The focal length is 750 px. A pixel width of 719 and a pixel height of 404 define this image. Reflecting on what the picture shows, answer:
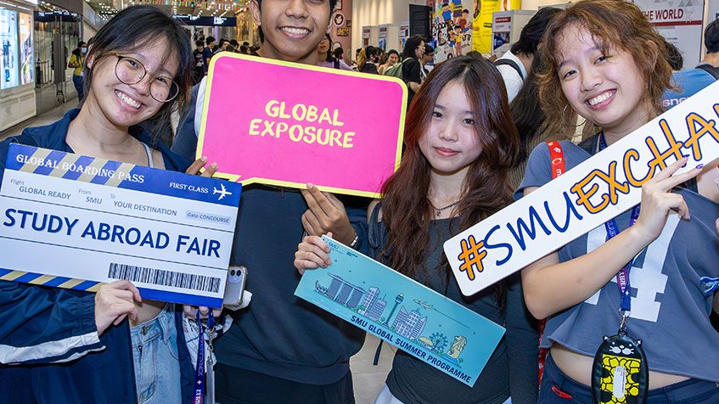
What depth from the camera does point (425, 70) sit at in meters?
9.25

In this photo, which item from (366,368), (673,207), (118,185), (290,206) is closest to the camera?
(673,207)

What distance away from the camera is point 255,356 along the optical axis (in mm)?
1794

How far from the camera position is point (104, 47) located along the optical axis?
5.26 ft

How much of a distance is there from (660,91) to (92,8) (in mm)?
35037

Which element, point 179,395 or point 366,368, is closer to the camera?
point 179,395

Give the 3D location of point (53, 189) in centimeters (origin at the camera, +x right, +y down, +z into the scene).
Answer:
(-60, -3, 149)

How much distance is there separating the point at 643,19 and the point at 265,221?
0.95m

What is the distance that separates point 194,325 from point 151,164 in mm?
383

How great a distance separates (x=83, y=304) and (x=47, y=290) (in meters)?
0.10

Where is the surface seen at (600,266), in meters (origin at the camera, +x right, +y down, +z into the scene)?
(0.43, 0.12, 1.34)

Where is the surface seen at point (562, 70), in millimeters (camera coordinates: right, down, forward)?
(411, -266, 1491)

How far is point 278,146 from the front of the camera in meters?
1.72

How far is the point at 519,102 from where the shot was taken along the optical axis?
304 centimetres

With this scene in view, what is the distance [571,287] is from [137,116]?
97 cm

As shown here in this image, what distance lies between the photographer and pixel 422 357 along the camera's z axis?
1646 millimetres

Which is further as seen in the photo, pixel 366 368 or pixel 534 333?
pixel 366 368

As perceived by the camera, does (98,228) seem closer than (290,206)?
Yes

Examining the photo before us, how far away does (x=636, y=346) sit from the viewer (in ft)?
4.53

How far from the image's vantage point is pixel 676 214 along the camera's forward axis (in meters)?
1.40

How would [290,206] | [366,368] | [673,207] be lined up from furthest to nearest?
[366,368] > [290,206] > [673,207]

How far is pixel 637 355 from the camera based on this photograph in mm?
1378

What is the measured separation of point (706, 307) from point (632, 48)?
537mm
